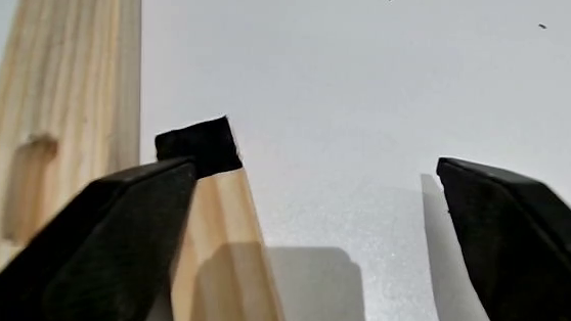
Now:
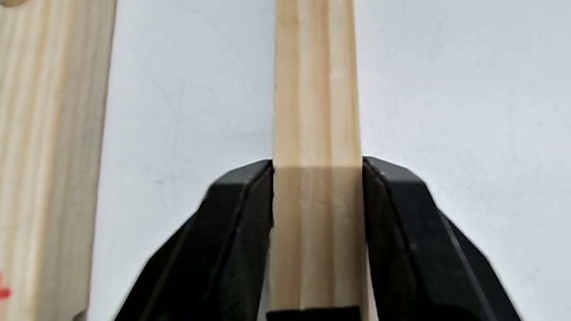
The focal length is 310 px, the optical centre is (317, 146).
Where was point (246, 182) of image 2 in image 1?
on the gripper
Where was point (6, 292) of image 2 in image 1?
out of view
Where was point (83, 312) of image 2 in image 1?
out of view
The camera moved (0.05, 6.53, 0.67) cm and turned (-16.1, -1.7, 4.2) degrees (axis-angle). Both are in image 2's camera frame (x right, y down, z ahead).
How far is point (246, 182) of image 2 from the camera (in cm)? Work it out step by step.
Same point in image 1: it moves with the camera, so can't triangulate
Depth by eye ≈ 7.7 cm
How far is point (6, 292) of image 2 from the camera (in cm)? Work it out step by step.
Same point in image 1: out of view, so can't triangulate
Depth by eye ≈ 8.4 cm
